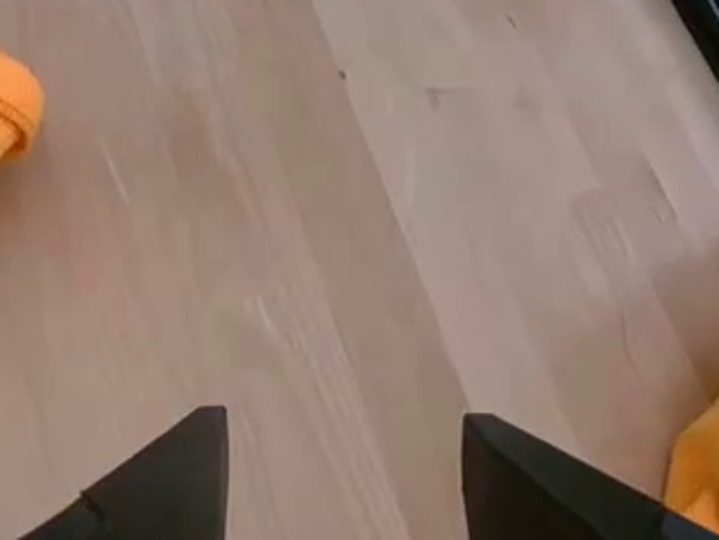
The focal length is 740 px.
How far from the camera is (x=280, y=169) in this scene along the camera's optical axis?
30.2 cm

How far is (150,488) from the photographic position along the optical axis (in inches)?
2.88

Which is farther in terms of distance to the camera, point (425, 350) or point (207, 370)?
point (425, 350)

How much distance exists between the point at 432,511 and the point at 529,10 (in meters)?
0.306

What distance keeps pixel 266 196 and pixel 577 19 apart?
0.884 feet

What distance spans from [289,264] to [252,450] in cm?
7.5

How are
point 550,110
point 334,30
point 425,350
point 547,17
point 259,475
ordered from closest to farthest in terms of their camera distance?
point 259,475 → point 425,350 → point 334,30 → point 550,110 → point 547,17

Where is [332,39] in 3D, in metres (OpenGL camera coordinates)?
(-0.014, 0.108, -0.353)

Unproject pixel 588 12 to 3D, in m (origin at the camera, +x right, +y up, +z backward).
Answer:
(0.137, 0.156, -0.475)

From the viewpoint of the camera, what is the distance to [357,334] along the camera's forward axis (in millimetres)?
283

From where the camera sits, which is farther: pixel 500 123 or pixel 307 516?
pixel 500 123

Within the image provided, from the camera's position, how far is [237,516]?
22.8cm

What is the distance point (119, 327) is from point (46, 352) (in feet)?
0.083

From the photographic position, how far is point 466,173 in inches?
13.97

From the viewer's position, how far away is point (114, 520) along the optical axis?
0.066m

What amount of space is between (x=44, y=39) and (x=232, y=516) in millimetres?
191

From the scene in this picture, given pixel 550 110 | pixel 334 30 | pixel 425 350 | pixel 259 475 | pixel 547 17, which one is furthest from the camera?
pixel 547 17

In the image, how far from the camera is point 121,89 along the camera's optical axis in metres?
0.281

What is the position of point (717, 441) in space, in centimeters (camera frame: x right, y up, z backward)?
(14.4, -7.0, -31.2)

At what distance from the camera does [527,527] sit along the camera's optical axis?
0.275ft

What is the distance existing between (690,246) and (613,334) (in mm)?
95

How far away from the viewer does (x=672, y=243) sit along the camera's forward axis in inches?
16.09
